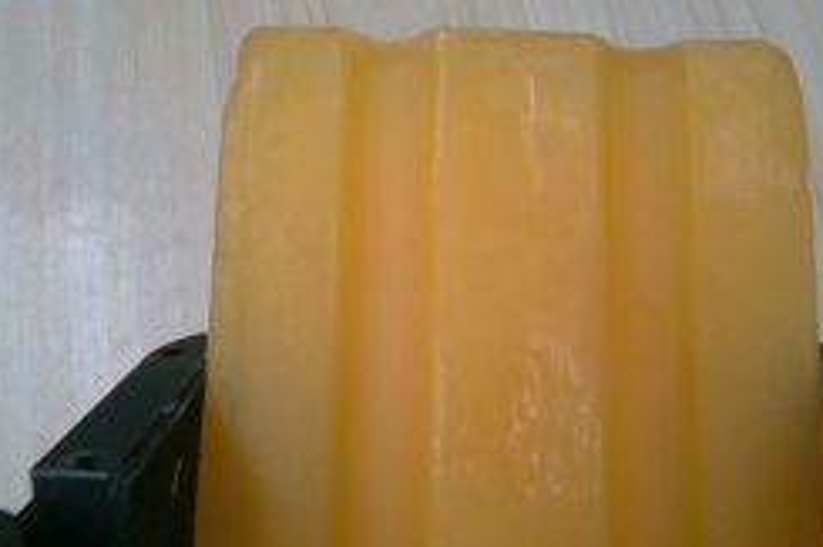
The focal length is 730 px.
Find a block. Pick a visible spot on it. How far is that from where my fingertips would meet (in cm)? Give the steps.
Where the fingertips would meet: pixel (483, 360), depth ≈ 11.2 cm
Block: pixel (505, 337), depth ≈ 7.6 cm
Forward = object depth - fingertip depth = 7.6 - 11.2 = -3.6 cm
Right of the fingertips ≈ 0.0 cm
Down from the fingertips ≈ -0.5 cm
Total distance = √(forward² + right² + down²) = √((-3.6)² + 0.0² + (-0.5)²) = 3.6 cm
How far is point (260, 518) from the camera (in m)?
0.076
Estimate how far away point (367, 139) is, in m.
0.082
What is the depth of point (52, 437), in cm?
20.6
